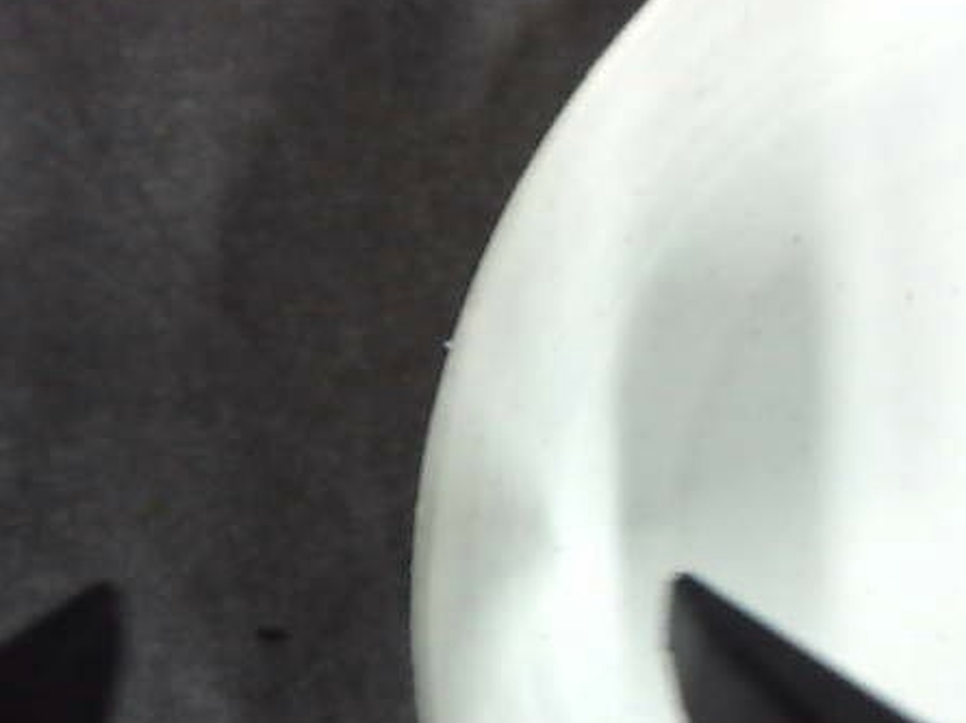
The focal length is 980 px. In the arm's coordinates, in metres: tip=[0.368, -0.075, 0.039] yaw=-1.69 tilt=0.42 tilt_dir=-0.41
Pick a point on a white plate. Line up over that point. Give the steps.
White plate: at (763, 359)
Spot straight below the gripper: (404, 607)
Error right in the image ≈ 0.055 m
Error up in the image ≈ 0.032 m
Image right, in the arm's axes = (cos(yaw), sin(yaw)) = (cos(-1.69), sin(-1.69)) = (-0.119, -0.993)
Image up, in the arm's axes = (-sin(yaw), cos(yaw)) = (0.993, -0.119)
Move = error right × image right + error up × image up = 0.055 × (-0.119, -0.993) + 0.032 × (0.993, -0.119) = (0.025, -0.058) m
New position = tip + move = (0.368, -0.075) + (0.025, -0.058) = (0.393, -0.133) m
Distance to move = √(0.025² + (-0.058)²) = 0.063 m
Lined up before moving (within 0.02 m)? 0.063 ≥ 0.02, so no
